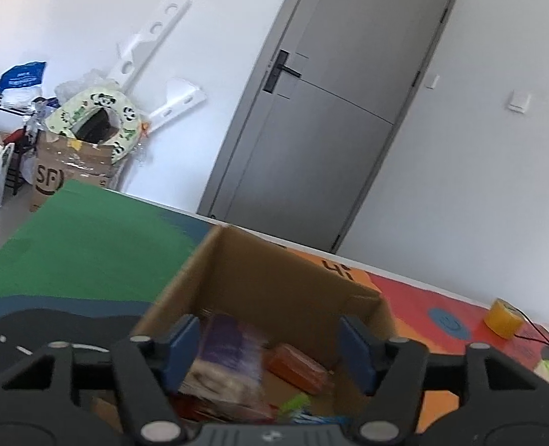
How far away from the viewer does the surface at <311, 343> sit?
31.4 cm
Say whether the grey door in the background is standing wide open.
No, the grey door is shut.
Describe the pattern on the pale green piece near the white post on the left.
It is covered in dark speckles or spots.
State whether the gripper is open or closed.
It is open.
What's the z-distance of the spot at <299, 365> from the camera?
29.2 cm
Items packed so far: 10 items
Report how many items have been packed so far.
10 items
